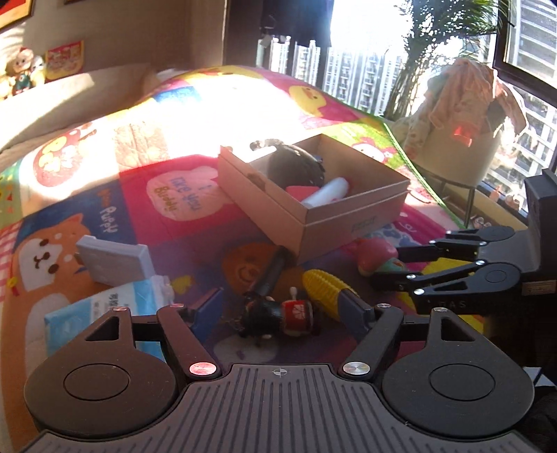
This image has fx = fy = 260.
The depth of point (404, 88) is 161.4 centimetres.
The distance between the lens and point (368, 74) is 223.4 centimetres.
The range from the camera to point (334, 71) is 257.4 centimetres.
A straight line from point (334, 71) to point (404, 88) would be 125.9 centimetres long.
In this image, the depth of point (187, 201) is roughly 34.2 centimetres.
